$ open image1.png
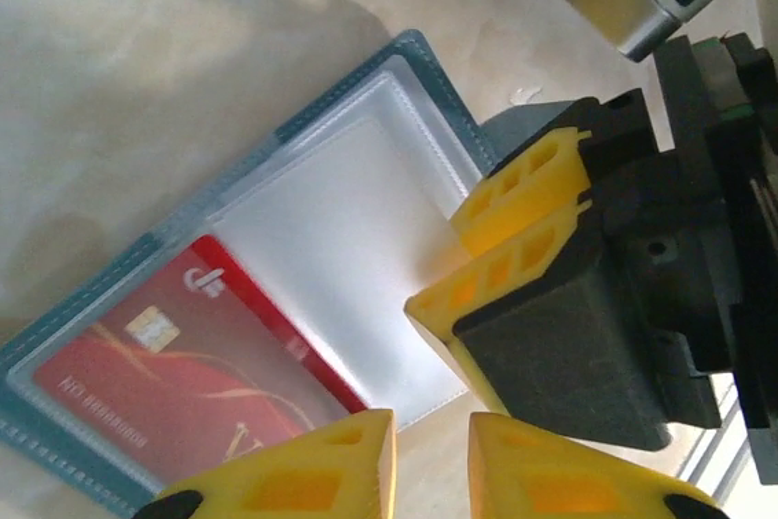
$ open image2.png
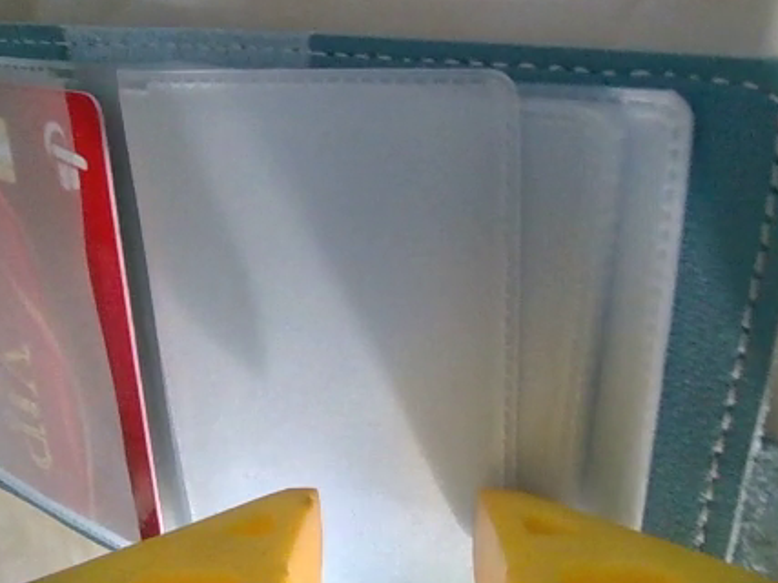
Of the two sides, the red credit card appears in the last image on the left.
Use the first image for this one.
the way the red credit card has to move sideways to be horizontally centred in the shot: right.
